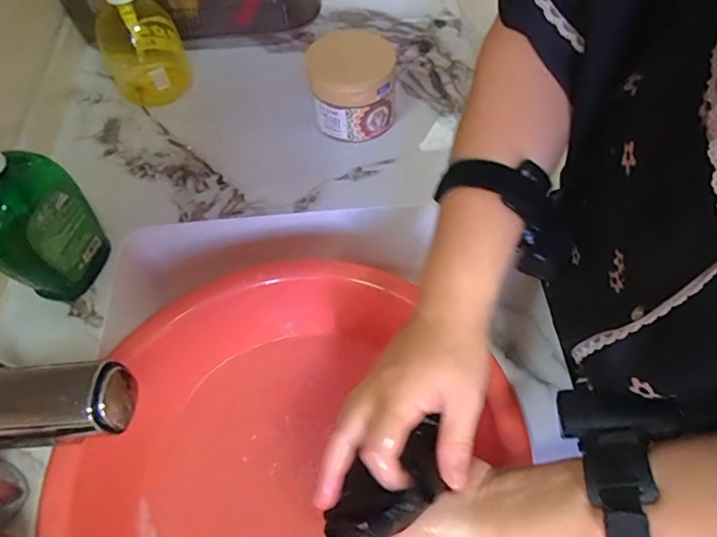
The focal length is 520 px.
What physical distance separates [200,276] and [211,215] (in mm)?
74

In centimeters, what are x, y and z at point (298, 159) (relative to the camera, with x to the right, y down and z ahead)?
(-8.0, -14.7, 71.3)

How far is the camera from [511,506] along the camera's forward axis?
30.3cm

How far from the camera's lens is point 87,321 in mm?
482

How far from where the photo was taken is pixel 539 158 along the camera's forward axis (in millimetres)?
369

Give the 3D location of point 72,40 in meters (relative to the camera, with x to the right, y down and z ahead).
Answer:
(-0.348, -0.279, 0.671)

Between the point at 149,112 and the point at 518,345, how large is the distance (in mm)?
493

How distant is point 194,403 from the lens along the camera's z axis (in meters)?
0.503

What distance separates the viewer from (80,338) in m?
0.475

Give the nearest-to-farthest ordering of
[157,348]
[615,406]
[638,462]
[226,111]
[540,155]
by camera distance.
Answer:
[638,462]
[615,406]
[540,155]
[157,348]
[226,111]

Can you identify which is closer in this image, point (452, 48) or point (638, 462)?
point (638, 462)

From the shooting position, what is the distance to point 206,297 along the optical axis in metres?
0.481

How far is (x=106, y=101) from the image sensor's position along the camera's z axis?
656 millimetres

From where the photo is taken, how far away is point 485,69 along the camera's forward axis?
1.169ft

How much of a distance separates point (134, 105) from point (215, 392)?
0.363 metres

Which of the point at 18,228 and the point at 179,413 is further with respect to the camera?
the point at 179,413

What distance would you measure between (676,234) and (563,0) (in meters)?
0.176

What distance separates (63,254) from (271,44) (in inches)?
15.36

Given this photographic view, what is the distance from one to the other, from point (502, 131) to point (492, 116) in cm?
1.3

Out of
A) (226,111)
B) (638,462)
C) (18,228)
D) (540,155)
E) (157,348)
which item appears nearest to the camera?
(638,462)

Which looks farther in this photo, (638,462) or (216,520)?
(216,520)

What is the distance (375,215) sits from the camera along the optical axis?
1.813ft

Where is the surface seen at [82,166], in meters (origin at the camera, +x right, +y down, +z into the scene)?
(-0.300, -0.111, 0.594)
